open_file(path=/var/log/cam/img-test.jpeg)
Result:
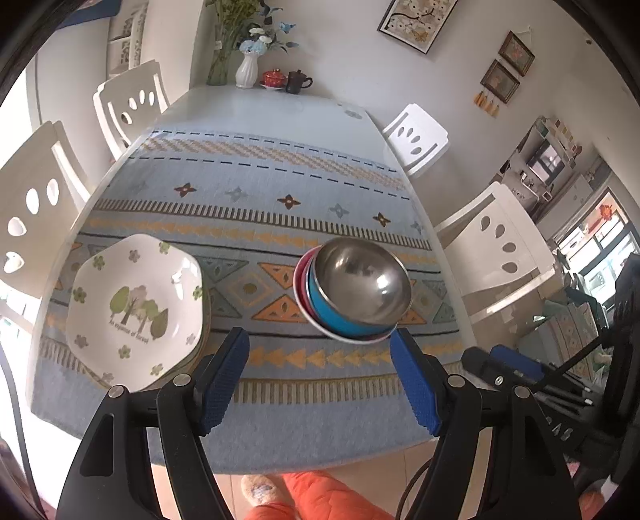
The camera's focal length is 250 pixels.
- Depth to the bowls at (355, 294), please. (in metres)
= 0.291
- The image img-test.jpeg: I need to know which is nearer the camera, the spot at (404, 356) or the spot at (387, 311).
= spot at (404, 356)
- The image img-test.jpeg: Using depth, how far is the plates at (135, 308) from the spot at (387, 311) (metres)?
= 0.300
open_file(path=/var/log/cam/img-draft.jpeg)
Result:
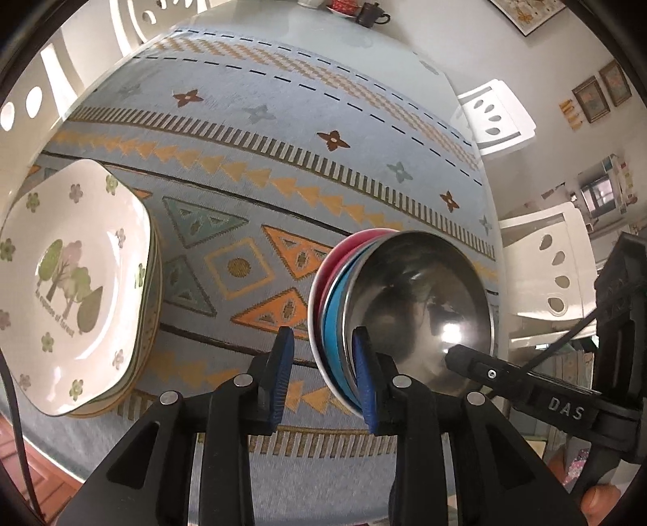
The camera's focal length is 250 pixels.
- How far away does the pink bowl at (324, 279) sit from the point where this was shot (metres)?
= 0.156
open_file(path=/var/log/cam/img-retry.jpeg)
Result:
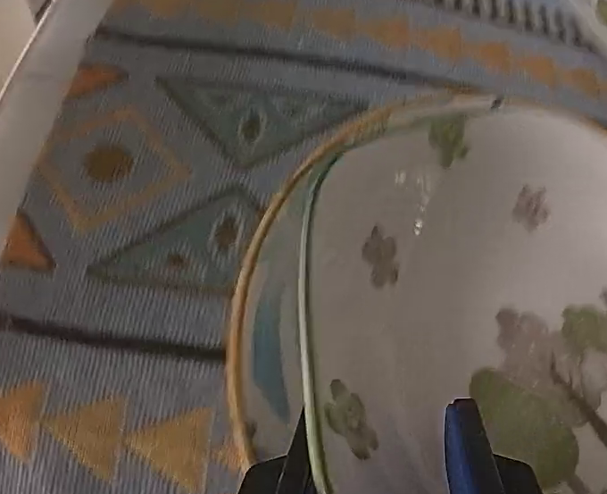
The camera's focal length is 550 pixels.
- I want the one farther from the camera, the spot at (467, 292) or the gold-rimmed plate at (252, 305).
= spot at (467, 292)
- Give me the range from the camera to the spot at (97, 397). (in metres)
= 0.153
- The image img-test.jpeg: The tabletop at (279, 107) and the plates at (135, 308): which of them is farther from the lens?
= tabletop
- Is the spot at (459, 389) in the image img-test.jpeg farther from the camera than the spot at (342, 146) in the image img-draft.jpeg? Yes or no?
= no
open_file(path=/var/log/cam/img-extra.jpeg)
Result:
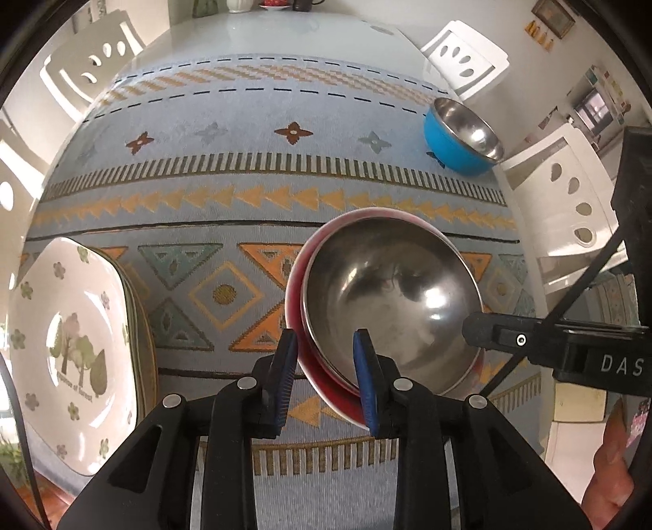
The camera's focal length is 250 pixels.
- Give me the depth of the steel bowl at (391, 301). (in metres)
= 0.170
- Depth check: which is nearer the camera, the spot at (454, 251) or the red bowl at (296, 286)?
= red bowl at (296, 286)
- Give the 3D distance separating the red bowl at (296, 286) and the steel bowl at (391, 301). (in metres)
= 0.072
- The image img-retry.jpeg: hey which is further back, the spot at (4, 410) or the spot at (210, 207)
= spot at (210, 207)
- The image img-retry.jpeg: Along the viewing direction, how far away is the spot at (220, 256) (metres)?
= 0.179
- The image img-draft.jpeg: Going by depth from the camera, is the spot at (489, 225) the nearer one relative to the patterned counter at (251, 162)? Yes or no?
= no
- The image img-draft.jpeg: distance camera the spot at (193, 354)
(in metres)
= 0.167
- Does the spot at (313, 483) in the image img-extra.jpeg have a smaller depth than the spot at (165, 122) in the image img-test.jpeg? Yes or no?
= yes
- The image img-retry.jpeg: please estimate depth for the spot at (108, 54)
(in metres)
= 0.213
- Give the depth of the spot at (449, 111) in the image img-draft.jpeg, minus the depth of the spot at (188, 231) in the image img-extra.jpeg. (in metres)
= 0.282
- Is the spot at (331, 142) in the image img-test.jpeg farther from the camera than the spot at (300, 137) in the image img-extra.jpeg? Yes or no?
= yes
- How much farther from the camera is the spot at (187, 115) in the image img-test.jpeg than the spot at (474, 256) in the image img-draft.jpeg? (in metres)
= 0.222
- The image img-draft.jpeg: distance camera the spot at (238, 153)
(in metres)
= 0.228
